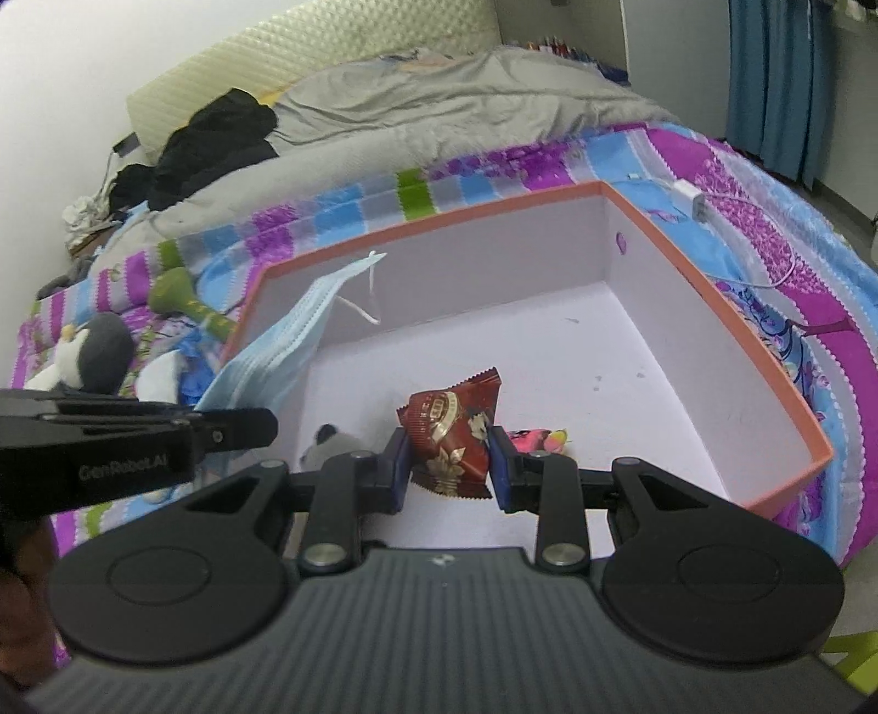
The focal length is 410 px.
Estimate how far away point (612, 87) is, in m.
0.820
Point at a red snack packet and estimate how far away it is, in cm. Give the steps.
Pixel: (452, 424)
Endpoints: (439, 494), (451, 386)
Span in pixels = √((451 - 439)² + (494 - 386)²) = 109 px
Physical span ≈ 3.9 cm
Depth = focal length × physical span / span in pixels = 410 × 3.9 / 109 = 14.7 cm
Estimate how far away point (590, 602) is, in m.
0.044
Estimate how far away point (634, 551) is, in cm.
5.3
